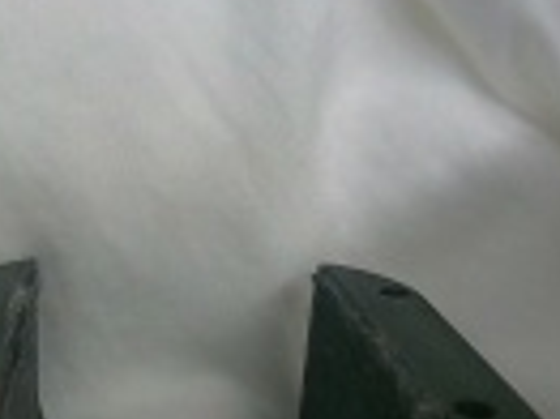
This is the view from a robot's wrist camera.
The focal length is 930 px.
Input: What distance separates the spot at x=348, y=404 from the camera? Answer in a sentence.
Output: Seen from the camera, the spot at x=348, y=404 lies at a depth of 0.092 m.
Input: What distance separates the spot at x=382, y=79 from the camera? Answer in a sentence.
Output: Seen from the camera, the spot at x=382, y=79 lies at a depth of 0.148 m.
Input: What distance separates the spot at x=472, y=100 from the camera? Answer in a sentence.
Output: Seen from the camera, the spot at x=472, y=100 lies at a depth of 0.156 m.
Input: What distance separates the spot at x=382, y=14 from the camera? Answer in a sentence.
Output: Seen from the camera, the spot at x=382, y=14 lies at a depth of 0.152 m.
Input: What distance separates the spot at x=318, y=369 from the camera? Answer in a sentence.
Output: Seen from the camera, the spot at x=318, y=369 lies at a depth of 0.100 m.
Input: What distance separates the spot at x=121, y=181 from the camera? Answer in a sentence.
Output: Seen from the camera, the spot at x=121, y=181 lies at a depth of 0.115 m.
